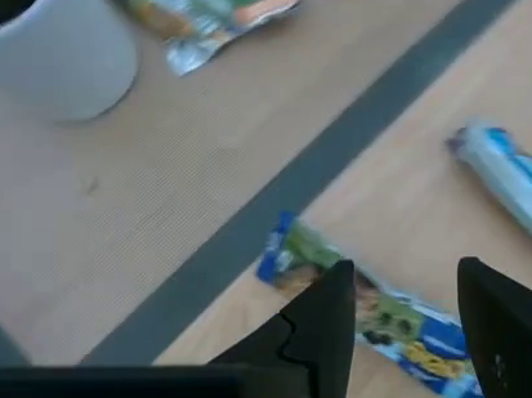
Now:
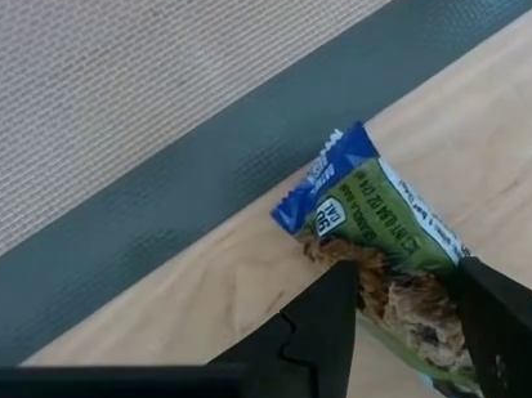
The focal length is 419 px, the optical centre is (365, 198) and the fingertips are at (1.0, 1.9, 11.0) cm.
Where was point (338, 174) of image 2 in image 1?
[283, 236]
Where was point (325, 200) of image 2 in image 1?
[281, 253]
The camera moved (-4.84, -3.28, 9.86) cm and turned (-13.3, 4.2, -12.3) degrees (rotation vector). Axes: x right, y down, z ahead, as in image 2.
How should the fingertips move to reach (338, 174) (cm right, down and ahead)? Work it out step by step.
Same point in image 1: (283, 236)
Lens distortion: small
Without the rotation = (283, 236) rotated by (13.3, -4.2, 12.3) degrees = (254, 116)
Disparity in x = 254 - 338 = -84 px
Pixels from centre = 254 - 365 = -111 px
Depth = (focal length × move right - pixels from centre × move ahead) / disparity = (419 × (-4.84) - (-111) × 9.86) / (-84) = (-2027.96 - (-1094.46)) / (-84) = -933.5 / (-84) = 11.1 cm
Right of the camera = (x - centre x) × depth / focal length = (338 - 365) × 11.1 / 419 = -0.7 cm
Down from the camera = (y - centre y) × depth / focal length = (174 - 198) × 11.1 / 419 = -0.6 cm
Offset = (right, down, depth) - fingertips = (-0.7, -0.6, 11.1) - (1.0, 1.9, 11.0) = (-1.7, -2.5, 0.1) cm
If I closed now, would that point be between the fingertips? no
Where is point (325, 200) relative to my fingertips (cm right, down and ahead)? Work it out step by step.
Same point in image 1: (281, 253)
Lens distortion: small
Without the rotation = (281, 253) rotated by (13.3, -4.2, 12.3) degrees = (249, 133)
Disparity in x = 249 - 325 = -76 px
Pixels from centre = 249 - 365 = -116 px
Depth = (focal length × move right - pixels from centre × move ahead) / disparity = (419 × (-4.84) - (-116) × 9.86) / (-76) = (-2027.96 - (-1143.76)) / (-76) = -884.2 / (-76) = 11.6 cm
Right of the camera = (x - centre x) × depth / focal length = (325 - 365) × 11.6 / 419 = -1.1 cm
Down from the camera = (y - centre y) × depth / focal length = (200 - 198) × 11.6 / 419 = 0.1 cm
Offset = (right, down, depth) - fingertips = (-1.1, 0.1, 11.6) - (1.0, 1.9, 11.0) = (-2.1, -1.8, 0.6) cm
If I closed now, would that point be between the fingertips? maybe
